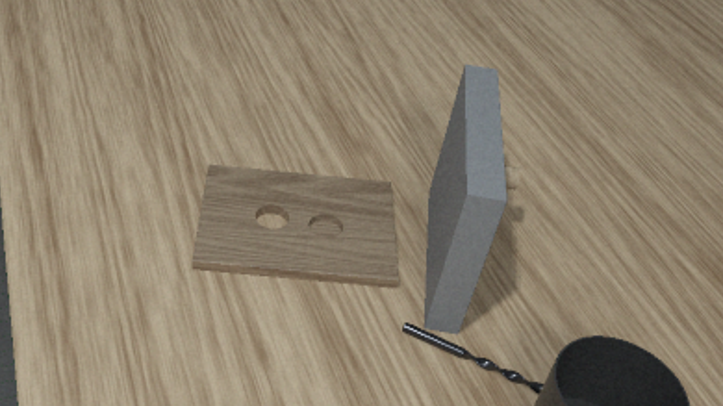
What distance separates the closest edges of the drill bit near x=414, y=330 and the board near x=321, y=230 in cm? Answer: 3.1 centimetres
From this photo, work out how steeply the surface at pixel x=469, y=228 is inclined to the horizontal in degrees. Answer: 90 degrees
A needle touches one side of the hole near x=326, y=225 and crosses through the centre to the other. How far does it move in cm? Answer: 2.4 centimetres
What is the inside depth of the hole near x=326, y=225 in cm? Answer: 0.7 centimetres
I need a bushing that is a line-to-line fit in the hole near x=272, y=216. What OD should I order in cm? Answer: 2.3 centimetres
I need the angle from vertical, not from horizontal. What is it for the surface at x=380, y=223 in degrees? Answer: 90 degrees
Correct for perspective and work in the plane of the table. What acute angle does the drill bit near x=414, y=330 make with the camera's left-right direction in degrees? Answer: 24 degrees
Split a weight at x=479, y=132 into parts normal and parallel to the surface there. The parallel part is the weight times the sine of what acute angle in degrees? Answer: 0 degrees
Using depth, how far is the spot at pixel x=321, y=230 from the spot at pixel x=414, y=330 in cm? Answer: 10.2 centimetres
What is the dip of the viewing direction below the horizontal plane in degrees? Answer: 42 degrees
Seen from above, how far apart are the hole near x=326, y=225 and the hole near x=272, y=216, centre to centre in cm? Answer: 3.7 centimetres
